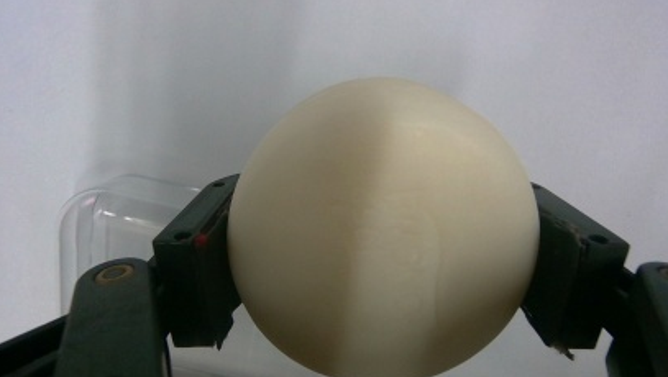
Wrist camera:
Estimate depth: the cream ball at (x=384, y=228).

2.7 in

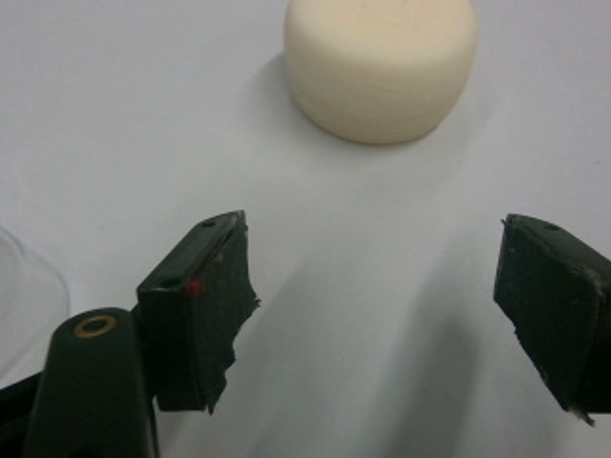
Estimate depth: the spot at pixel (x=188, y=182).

5.7 in

